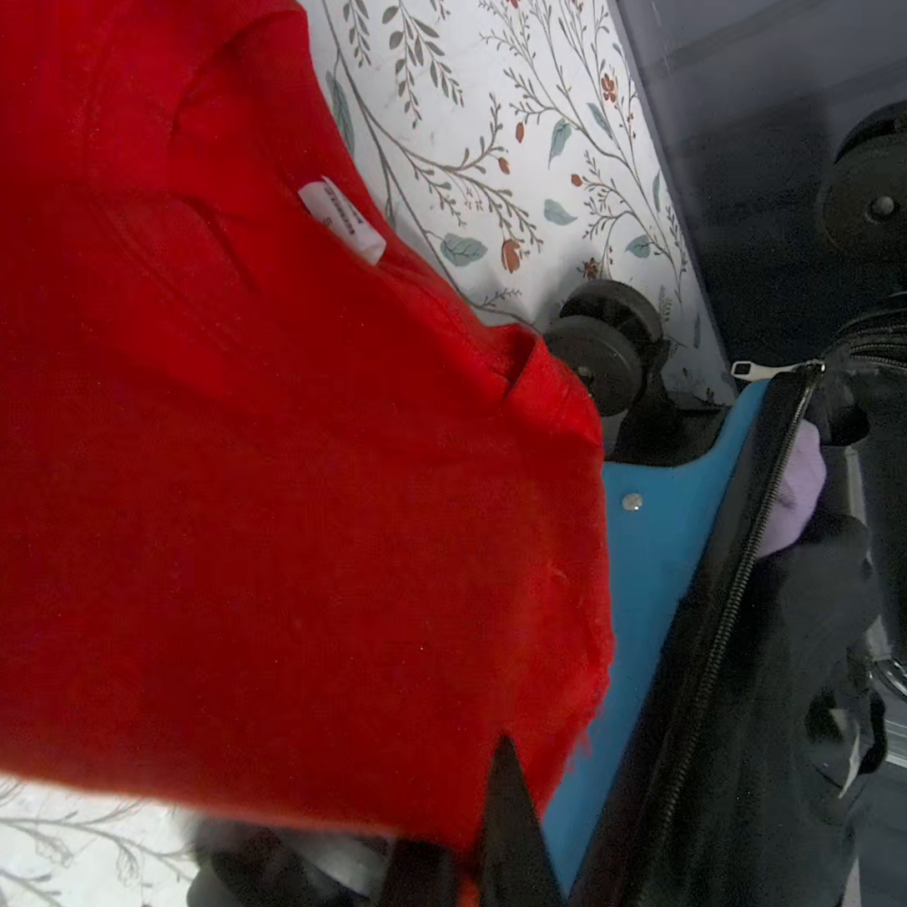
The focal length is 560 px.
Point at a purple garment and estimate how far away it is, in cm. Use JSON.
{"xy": [803, 479], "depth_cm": 28.1}
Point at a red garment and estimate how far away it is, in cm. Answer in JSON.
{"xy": [24, 121], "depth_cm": 14.3}
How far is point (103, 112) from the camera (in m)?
0.153
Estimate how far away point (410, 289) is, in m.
0.195
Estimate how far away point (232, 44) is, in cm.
17.4
